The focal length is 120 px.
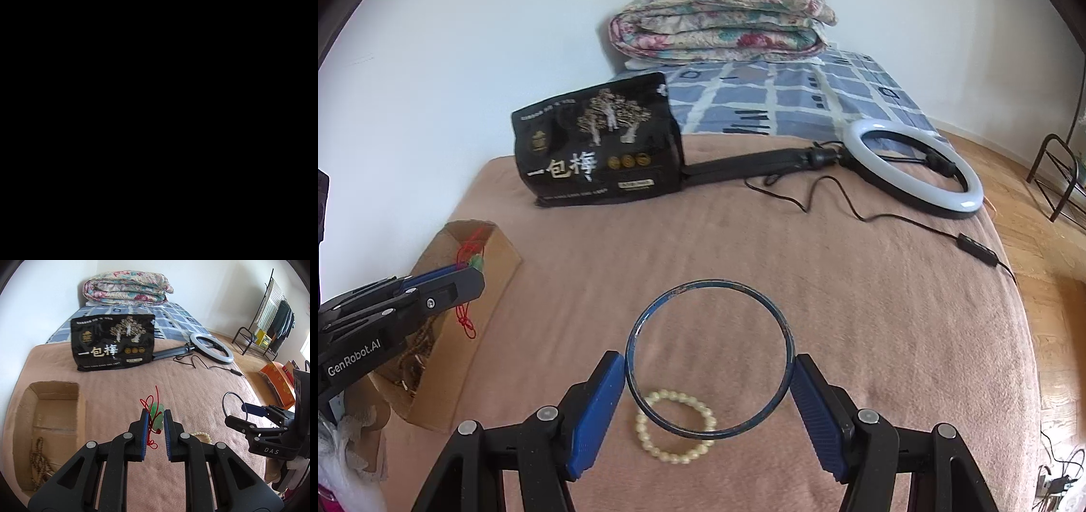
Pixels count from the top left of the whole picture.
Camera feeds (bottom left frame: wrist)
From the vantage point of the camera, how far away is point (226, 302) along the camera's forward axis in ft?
4.187

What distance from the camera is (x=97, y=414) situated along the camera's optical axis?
23.7 centimetres

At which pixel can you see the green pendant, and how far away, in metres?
(157,417), 0.116 metres

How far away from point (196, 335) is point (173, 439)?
2.015 feet

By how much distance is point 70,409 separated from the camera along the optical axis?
0.220 meters

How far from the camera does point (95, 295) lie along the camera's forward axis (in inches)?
25.76

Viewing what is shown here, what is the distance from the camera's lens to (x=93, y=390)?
27.4 centimetres

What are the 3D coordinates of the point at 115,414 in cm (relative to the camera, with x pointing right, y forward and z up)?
(-8.8, 25.0, -7.1)

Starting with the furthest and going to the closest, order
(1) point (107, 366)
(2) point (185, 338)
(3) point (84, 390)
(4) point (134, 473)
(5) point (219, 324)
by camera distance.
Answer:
(5) point (219, 324), (2) point (185, 338), (1) point (107, 366), (3) point (84, 390), (4) point (134, 473)

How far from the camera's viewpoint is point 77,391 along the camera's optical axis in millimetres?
218

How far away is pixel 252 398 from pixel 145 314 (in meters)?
0.509

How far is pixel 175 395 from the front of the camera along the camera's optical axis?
0.316m

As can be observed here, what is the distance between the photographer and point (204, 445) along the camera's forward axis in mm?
69

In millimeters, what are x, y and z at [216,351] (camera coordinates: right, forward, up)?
(307, 536, 157)

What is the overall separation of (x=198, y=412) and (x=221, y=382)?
181 millimetres

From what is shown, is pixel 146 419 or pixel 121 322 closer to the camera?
pixel 146 419

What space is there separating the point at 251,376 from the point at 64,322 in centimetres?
191.3
